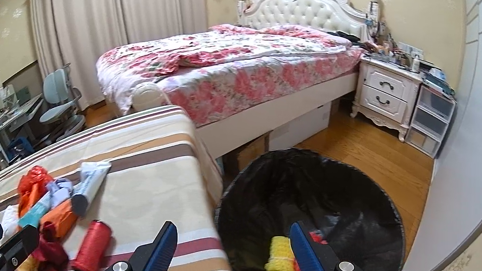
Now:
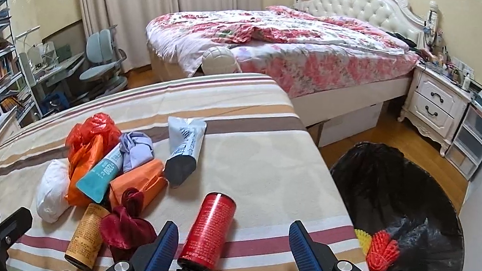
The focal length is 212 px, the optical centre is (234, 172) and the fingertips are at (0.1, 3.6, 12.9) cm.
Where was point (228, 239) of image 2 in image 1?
[107, 254]
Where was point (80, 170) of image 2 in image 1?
[23, 212]
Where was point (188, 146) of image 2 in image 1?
[82, 187]
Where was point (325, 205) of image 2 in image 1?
[186, 221]
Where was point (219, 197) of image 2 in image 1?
[97, 224]
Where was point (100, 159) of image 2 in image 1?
[35, 203]
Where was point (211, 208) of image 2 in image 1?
[91, 232]
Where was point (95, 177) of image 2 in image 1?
[30, 216]
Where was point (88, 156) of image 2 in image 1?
[28, 201]
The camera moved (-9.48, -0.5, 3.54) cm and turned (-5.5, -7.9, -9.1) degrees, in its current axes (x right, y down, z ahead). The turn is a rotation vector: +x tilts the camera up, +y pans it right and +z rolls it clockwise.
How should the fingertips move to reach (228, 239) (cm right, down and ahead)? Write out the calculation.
In image 1: (107, 254)
Lens distortion: too large to triangulate
Estimated depth ≈ 14.0 cm
Right of the camera ≈ -0.4 cm
Down from the camera ≈ 4.6 cm
Offset = (right, down, depth) - fingertips = (-0.4, 4.6, 14.0) - (0.1, 3.6, 12.9) = (-0.5, 1.0, 1.1) cm
Between the fingers? maybe
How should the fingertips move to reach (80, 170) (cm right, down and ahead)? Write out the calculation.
In image 1: (23, 212)
Lens distortion: too large to triangulate
Estimated depth ≈ 15.0 cm
Right of the camera ≈ -13.6 cm
Down from the camera ≈ -0.2 cm
Offset = (right, down, depth) - fingertips = (-13.6, -0.2, 15.0) - (0.1, 3.6, 12.9) = (-13.7, -3.8, 2.1) cm
Between the fingers? no
